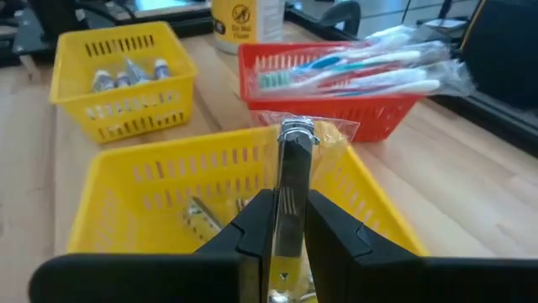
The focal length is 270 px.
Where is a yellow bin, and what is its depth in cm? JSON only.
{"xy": [116, 114], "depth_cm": 23.3}
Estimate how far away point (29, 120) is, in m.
0.275
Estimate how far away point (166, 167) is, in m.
0.176
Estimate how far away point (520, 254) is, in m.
0.181
